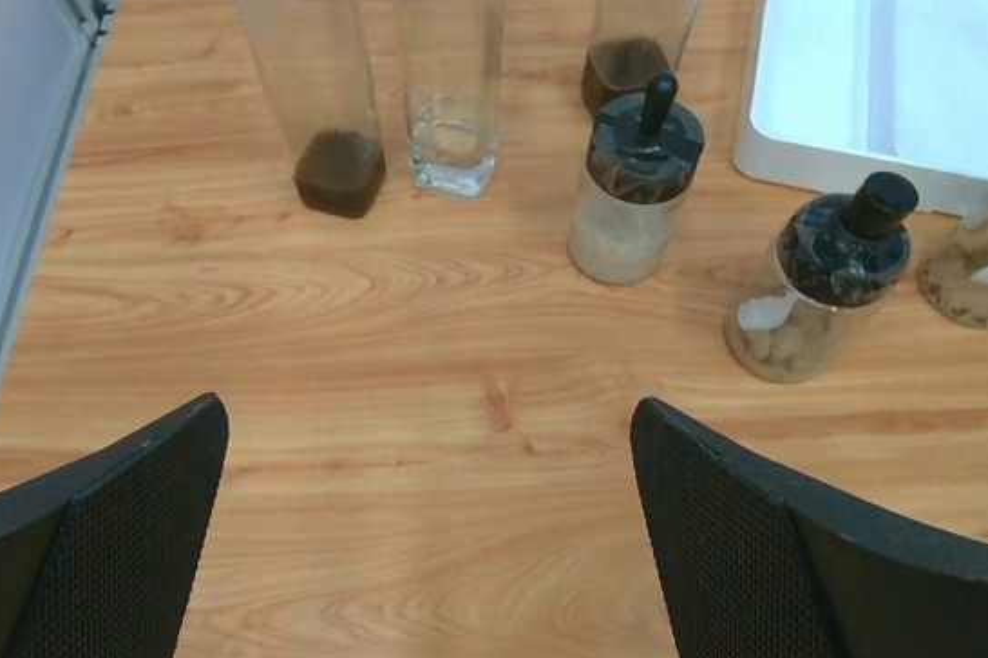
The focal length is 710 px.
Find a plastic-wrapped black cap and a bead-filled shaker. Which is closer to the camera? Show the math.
Plastic-wrapped black cap: at (885, 199), depth ≈ 31.7 cm
Bead-filled shaker: at (648, 140), depth ≈ 38.2 cm
Comparison: 31.7 < 38.2
Closer: plastic-wrapped black cap
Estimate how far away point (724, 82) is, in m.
0.55
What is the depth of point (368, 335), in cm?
46.0
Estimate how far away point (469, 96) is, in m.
0.43
